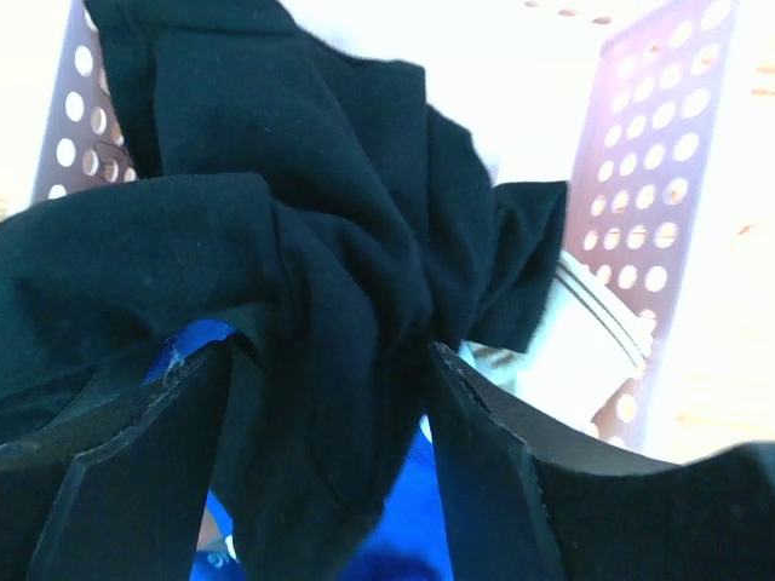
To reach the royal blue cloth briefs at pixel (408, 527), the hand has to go right.
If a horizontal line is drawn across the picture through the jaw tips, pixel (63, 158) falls above it.
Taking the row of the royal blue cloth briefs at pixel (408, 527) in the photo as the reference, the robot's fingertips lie above it.
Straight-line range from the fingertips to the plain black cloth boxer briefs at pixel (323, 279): 4.3 cm.
